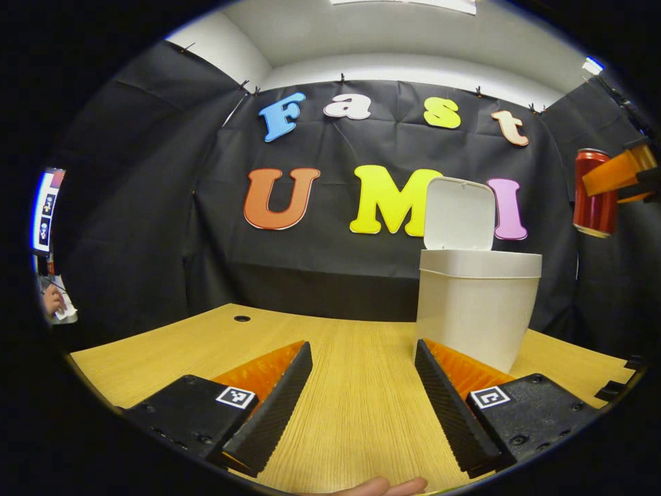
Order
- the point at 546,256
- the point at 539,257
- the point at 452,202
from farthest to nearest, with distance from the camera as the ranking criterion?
the point at 546,256 > the point at 452,202 > the point at 539,257

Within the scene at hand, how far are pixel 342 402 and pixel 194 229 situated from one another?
0.836 metres

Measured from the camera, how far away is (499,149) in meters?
0.686

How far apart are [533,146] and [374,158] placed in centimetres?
83.5

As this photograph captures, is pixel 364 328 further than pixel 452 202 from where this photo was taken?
Yes

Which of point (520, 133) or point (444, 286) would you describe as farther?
point (520, 133)

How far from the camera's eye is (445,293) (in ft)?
0.890

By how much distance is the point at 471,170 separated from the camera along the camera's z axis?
28.36 inches

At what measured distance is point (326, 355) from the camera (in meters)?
0.416

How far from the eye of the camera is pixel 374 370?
0.349m

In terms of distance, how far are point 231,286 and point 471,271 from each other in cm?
78.4

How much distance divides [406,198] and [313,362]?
0.656 metres

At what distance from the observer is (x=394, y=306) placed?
0.686 metres

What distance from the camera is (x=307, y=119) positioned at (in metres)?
0.822

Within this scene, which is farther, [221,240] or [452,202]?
[221,240]

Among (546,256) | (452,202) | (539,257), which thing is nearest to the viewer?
(539,257)

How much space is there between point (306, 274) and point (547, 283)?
957 millimetres

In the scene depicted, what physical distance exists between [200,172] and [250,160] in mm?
244

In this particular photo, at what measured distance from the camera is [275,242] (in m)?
0.759

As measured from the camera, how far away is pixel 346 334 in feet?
1.803

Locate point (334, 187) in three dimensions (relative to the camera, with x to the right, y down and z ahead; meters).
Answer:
(0.011, -0.246, 0.767)

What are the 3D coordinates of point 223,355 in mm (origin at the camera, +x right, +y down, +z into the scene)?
(-228, 238, 359)

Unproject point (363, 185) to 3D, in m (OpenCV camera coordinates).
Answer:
(0.114, -0.254, 0.753)
